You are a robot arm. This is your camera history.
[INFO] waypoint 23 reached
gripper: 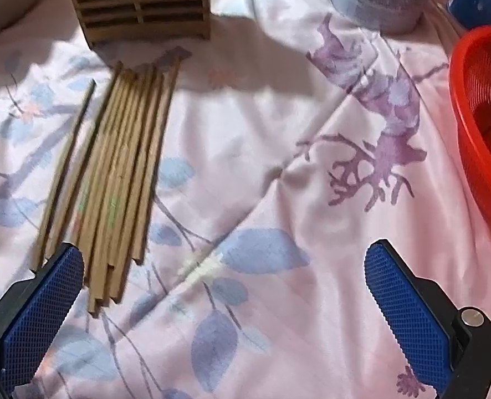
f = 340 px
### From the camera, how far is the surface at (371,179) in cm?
I'd estimate 26.5 centimetres.

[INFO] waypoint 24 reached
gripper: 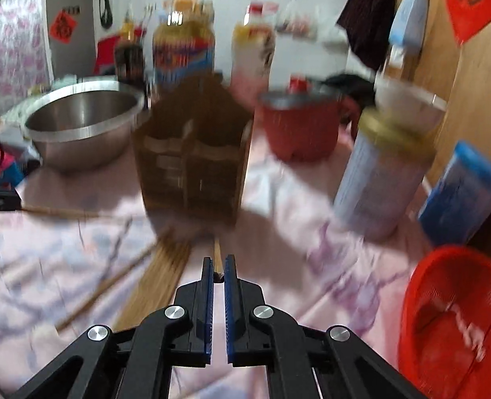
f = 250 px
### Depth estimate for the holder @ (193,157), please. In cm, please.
Close to 28.4 centimetres.

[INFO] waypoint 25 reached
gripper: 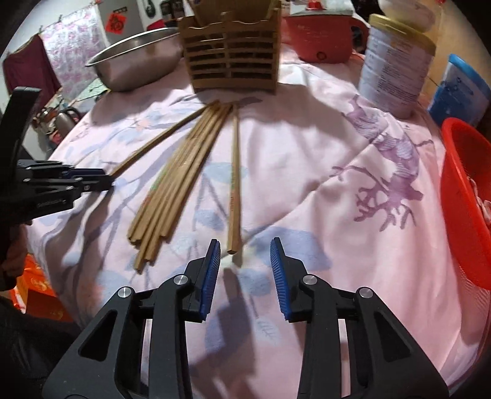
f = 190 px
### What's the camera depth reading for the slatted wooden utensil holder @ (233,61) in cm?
Close to 22.4 centimetres.

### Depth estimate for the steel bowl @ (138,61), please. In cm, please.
The depth is 26.7 centimetres.

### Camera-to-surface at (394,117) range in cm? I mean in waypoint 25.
22.8 centimetres from the camera.

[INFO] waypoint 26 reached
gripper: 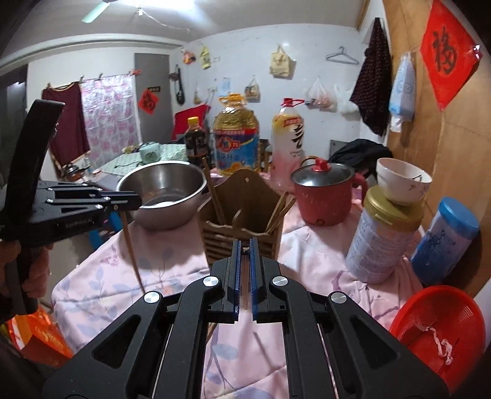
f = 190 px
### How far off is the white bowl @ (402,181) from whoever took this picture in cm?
The depth is 21.8 centimetres.

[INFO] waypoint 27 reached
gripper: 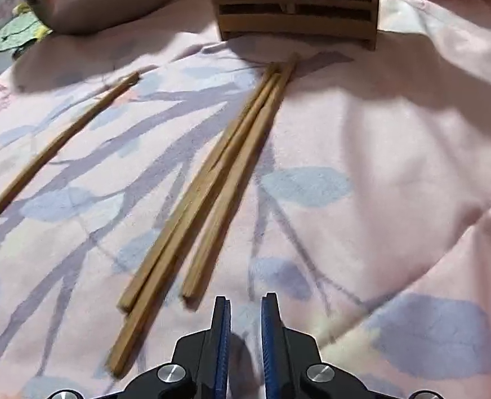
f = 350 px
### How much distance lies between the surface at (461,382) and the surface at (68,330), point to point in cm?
Best guess: 16.5 centimetres.

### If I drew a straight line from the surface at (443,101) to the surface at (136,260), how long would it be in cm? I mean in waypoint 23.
That's roughly 31.8 centimetres.

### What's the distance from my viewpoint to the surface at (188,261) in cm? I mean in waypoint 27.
About 15.0 centimetres.

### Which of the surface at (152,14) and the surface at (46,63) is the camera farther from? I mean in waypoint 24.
The surface at (152,14) sits farther back.

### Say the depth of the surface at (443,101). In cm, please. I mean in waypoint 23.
That's 29.6 centimetres.

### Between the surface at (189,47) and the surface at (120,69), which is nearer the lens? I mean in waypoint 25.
Closer: the surface at (189,47)

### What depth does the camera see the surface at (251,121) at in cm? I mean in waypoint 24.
Approximately 29.5 centimetres.

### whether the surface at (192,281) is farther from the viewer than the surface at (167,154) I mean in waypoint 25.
no

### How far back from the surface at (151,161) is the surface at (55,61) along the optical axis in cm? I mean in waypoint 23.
Just about 5.2 centimetres.

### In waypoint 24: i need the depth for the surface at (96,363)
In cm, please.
The depth is 4.7 centimetres.

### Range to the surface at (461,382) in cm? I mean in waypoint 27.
Its depth is about 9.7 centimetres.

